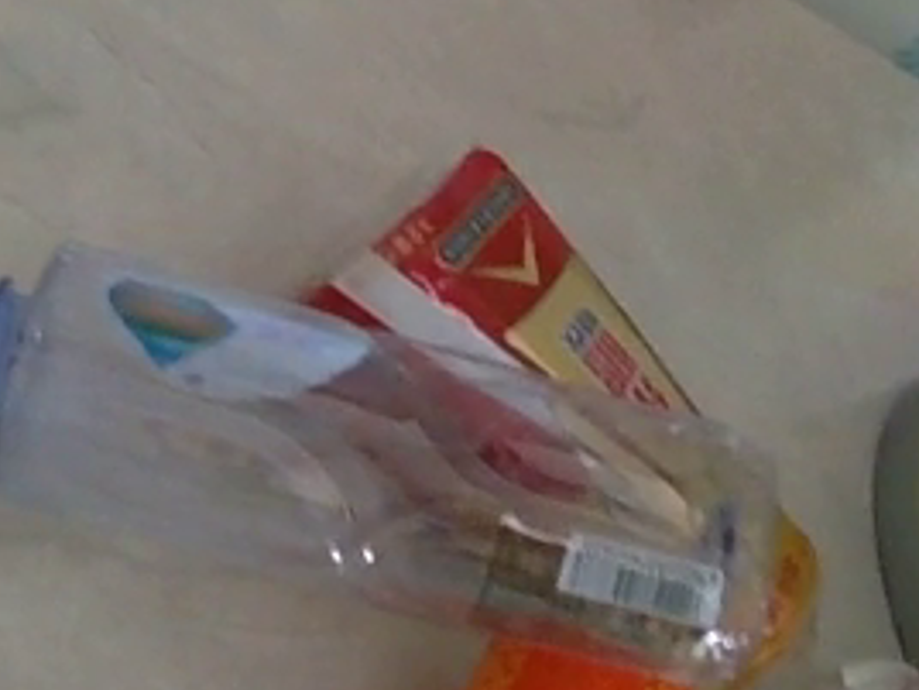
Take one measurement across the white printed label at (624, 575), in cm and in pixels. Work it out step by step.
Physical span ~ 3.1 cm
Opposite edges: (562, 560), (722, 600)
Span in pixels = sqrt((722 - 562)**2 + (600 - 560)**2) = 165 px
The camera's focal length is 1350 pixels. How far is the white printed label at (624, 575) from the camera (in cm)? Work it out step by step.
Depth = focal length * physical span / span in pixels = 1350 * 3.1 / 165 = 25.4 cm
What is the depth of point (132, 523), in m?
0.271
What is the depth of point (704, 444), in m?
0.278
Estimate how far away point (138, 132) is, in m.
0.366
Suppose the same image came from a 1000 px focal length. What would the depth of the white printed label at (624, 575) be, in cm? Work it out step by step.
Depth = focal length * physical span / span in pixels = 1000 * 3.1 / 165 = 18.8 cm
